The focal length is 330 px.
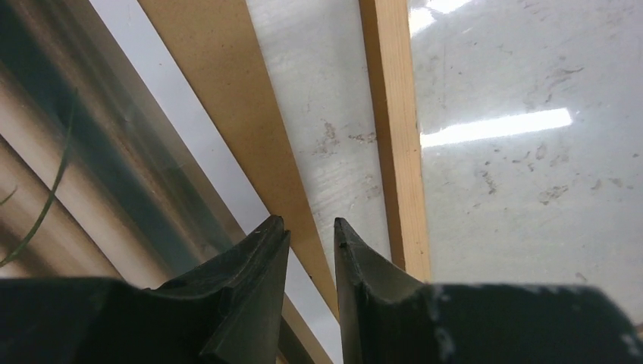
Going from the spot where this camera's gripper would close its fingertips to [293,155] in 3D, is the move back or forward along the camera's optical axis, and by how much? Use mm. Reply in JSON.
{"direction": "forward", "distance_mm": 22}

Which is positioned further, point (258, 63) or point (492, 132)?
point (492, 132)

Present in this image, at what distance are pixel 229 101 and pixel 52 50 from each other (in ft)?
0.242

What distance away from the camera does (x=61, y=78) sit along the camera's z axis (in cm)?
13.9

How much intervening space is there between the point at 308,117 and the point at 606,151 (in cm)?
20.1

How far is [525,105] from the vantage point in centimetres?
19.3

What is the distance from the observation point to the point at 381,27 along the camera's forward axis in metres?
0.151

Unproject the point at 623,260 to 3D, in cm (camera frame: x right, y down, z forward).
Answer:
(22.9, 5.6, 24.4)

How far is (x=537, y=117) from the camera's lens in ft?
0.647

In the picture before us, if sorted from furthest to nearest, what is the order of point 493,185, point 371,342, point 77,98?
point 493,185 > point 77,98 > point 371,342

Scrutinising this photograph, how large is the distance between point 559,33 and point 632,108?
7.7 centimetres

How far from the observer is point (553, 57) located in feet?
0.619

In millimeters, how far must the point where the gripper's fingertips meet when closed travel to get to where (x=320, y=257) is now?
49

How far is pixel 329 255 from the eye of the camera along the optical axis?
0.194m

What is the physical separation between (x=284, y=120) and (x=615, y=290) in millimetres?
285

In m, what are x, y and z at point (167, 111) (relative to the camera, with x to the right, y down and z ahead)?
(-0.070, -0.035, 0.151)

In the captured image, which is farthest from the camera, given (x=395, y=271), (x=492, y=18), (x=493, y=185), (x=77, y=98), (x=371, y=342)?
(x=493, y=185)

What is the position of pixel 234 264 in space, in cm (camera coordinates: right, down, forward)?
(-2.3, 2.1, 8.9)

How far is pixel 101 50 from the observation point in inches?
5.48

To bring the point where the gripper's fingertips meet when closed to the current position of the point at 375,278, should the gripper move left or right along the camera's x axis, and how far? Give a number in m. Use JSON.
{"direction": "right", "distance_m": 0.018}

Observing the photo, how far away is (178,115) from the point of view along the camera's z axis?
15.2 centimetres

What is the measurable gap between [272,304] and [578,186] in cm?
22.2

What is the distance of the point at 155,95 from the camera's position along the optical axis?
0.148 meters

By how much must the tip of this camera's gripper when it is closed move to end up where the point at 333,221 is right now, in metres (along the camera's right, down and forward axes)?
(0.013, 0.003, 0.039)

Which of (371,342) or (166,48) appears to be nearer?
(371,342)

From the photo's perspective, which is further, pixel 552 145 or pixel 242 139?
pixel 552 145

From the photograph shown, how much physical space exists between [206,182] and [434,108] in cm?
12.9
